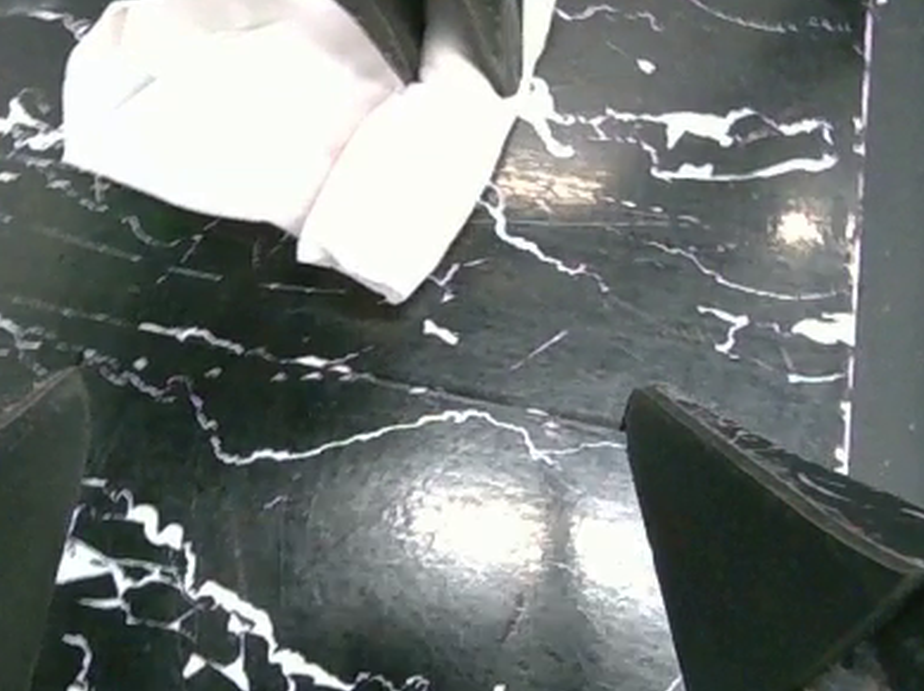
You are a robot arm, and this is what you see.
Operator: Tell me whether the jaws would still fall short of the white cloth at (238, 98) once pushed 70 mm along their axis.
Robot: yes
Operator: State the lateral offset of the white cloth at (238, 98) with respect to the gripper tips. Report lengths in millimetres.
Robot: left 32
